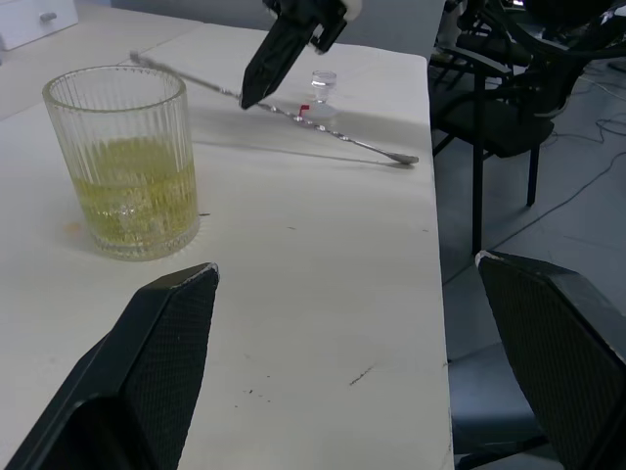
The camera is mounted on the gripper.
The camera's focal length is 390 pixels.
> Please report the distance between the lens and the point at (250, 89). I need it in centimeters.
~30.8 cm
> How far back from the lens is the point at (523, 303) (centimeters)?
~8.0 cm
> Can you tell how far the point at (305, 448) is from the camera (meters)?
~0.154 m
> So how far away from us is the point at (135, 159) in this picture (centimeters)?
~19.6 cm
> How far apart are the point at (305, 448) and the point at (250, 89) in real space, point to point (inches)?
~10.1 in
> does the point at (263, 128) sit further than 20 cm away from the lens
yes
